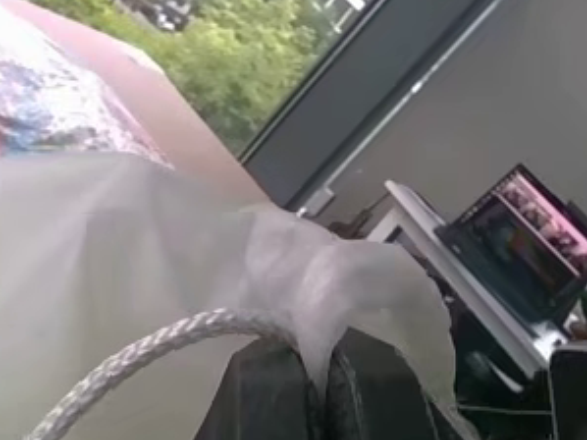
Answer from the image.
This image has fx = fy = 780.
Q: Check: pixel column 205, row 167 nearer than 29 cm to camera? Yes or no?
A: No
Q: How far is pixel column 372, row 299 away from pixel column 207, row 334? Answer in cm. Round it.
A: approx 2 cm
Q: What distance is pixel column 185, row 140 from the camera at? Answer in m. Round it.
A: Roughly 0.69 m from the viewpoint.
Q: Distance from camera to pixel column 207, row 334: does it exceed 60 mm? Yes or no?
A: Yes
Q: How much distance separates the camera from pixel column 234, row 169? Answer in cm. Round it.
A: Roughly 73 cm.
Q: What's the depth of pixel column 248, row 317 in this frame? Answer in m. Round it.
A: Somewhere near 0.09 m.
